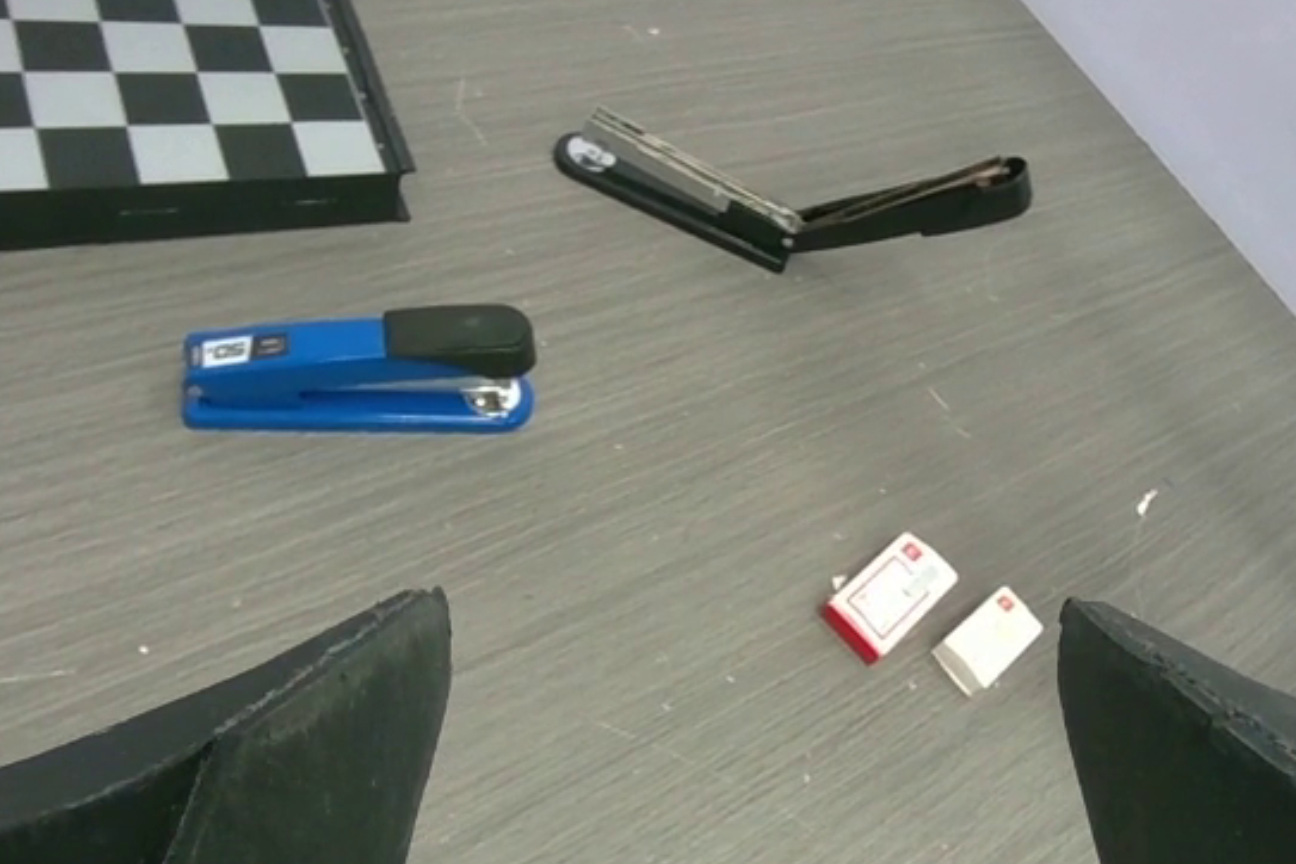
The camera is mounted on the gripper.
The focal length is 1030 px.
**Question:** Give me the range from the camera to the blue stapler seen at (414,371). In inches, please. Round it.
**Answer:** About 18 inches from the camera.

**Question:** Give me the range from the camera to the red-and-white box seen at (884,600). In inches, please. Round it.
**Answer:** About 20 inches from the camera.

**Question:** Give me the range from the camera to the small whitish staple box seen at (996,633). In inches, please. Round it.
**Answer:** About 21 inches from the camera.

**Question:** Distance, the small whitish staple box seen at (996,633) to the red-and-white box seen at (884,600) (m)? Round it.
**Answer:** approx 0.06 metres

